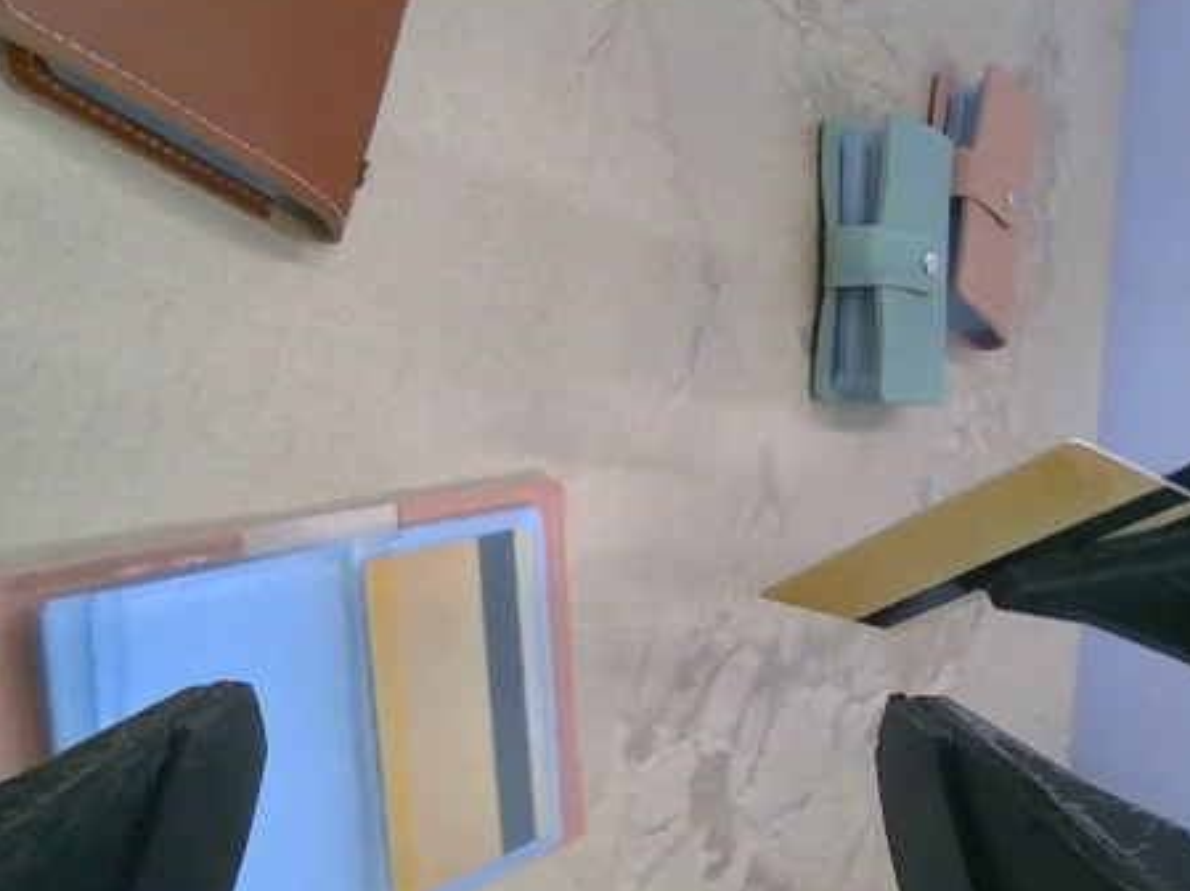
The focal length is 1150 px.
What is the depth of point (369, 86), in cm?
24.6
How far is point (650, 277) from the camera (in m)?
0.351
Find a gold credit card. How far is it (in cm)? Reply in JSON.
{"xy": [1074, 483], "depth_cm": 23.5}
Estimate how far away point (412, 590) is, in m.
0.274
